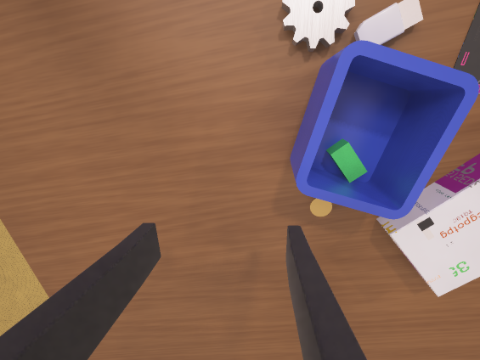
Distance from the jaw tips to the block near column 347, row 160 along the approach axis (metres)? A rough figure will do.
0.08
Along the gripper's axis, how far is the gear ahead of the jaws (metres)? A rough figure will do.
0.09
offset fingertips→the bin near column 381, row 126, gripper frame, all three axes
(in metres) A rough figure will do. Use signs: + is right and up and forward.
+0.12, +0.05, +0.10
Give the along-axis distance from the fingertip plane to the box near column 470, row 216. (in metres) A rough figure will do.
0.07
